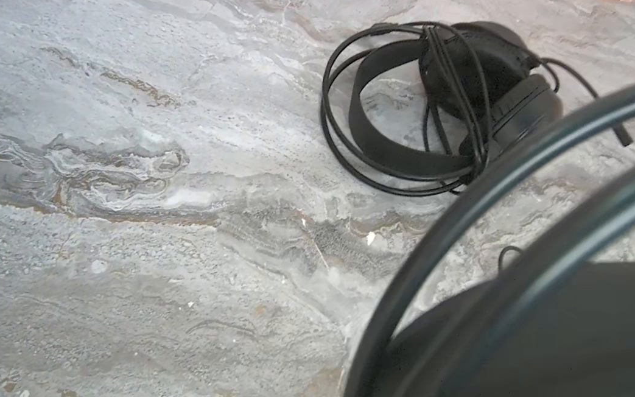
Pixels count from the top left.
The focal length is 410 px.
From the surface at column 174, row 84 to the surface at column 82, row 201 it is 13.1 cm.
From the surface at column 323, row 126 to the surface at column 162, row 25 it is 18.7 cm.
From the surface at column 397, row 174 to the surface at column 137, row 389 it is 26.5 cm.
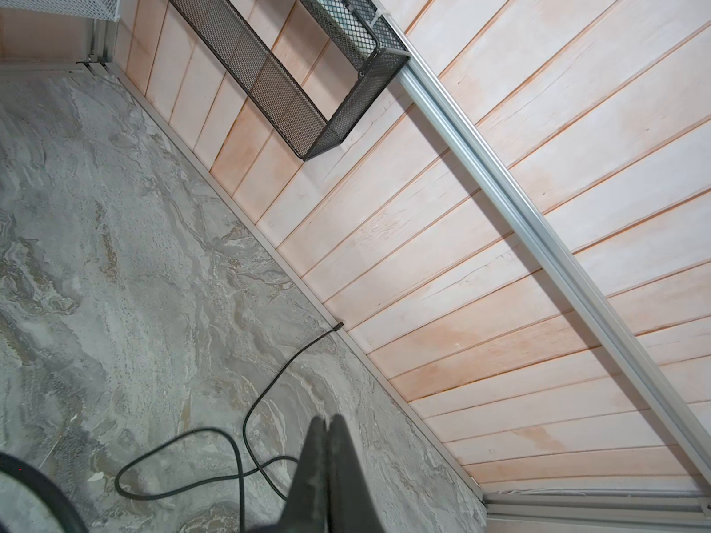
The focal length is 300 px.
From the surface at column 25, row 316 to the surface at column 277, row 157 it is 39.4 cm.
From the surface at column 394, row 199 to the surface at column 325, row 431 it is 42.8 cm.
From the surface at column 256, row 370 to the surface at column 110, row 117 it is 46.9 cm.
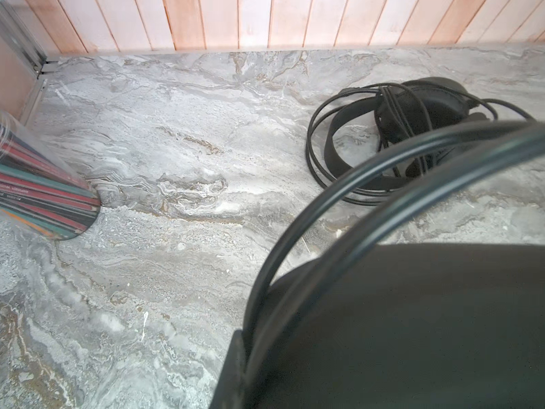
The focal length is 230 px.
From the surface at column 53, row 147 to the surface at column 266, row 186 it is 34.8 cm.
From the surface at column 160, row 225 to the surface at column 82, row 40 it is 43.8 cm.
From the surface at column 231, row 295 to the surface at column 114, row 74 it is 44.3 cm.
